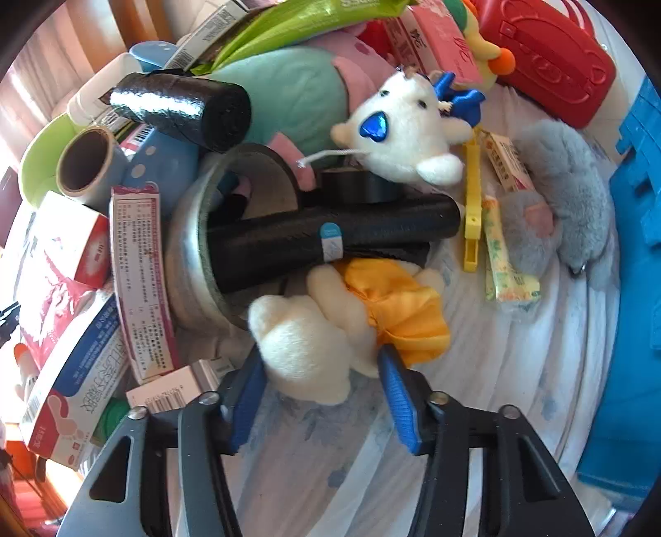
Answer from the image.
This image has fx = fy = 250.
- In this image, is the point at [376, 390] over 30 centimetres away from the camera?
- no
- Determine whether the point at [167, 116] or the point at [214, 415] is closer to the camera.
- the point at [214, 415]
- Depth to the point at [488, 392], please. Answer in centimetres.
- 12.5 centimetres
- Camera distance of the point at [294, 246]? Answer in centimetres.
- 11.4 centimetres
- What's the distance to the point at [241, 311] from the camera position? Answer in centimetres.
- 11.6 centimetres
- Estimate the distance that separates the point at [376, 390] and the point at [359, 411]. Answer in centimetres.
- 1.5 centimetres
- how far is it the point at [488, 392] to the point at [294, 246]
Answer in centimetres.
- 14.4 centimetres
